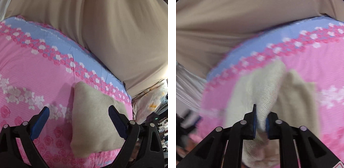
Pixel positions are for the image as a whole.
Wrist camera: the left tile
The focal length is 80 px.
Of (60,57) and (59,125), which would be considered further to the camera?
(60,57)

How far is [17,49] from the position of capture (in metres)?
0.230

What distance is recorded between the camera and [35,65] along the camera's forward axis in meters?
0.267

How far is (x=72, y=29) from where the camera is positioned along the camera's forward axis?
48.4 cm

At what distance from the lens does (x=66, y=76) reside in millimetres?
350

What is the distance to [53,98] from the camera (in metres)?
0.262

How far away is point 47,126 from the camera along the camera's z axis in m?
0.202

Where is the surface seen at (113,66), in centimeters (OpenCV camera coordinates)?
(24.7, -14.7, 62.0)

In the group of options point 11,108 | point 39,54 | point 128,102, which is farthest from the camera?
point 128,102

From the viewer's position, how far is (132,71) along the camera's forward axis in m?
0.598

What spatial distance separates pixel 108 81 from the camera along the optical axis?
610mm

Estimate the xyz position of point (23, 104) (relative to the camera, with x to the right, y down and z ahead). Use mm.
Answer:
(-180, 63, 180)

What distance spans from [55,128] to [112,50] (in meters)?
0.557

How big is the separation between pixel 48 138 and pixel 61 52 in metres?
0.420

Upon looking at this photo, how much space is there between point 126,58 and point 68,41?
445 millimetres

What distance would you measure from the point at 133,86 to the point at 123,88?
11.3 cm

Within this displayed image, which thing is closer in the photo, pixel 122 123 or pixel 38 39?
pixel 122 123
